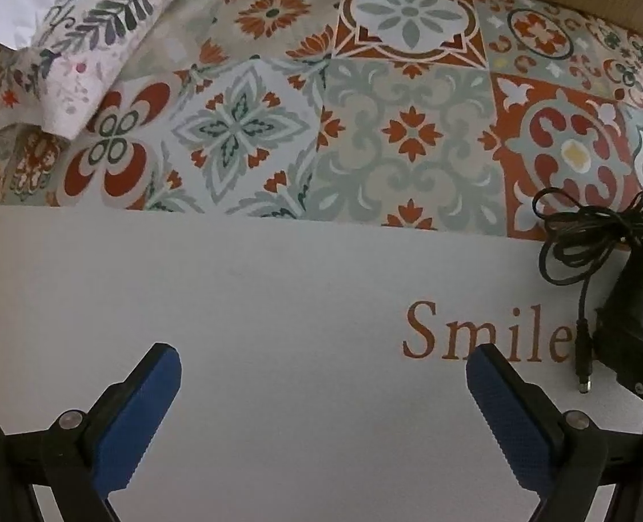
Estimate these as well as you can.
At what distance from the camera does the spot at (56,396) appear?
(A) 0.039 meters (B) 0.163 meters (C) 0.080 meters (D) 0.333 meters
(B) 0.163 meters
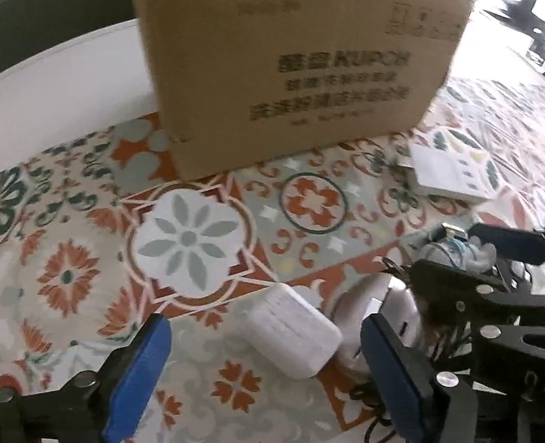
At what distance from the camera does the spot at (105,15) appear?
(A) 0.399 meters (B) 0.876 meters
(A) 0.399 meters
